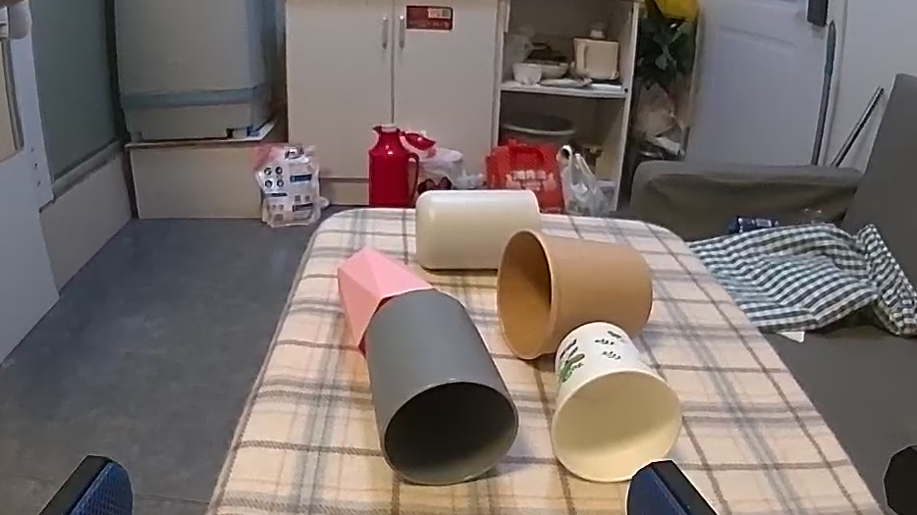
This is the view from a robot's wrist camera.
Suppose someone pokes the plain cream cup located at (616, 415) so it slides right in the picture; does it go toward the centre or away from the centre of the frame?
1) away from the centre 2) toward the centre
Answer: 1
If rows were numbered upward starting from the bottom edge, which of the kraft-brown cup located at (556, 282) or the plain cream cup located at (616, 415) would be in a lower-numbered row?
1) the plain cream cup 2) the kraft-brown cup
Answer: 1
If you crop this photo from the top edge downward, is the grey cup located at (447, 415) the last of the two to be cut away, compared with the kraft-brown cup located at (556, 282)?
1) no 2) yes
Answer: 2
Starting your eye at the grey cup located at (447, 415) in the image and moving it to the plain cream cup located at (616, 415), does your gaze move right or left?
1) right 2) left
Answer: 1
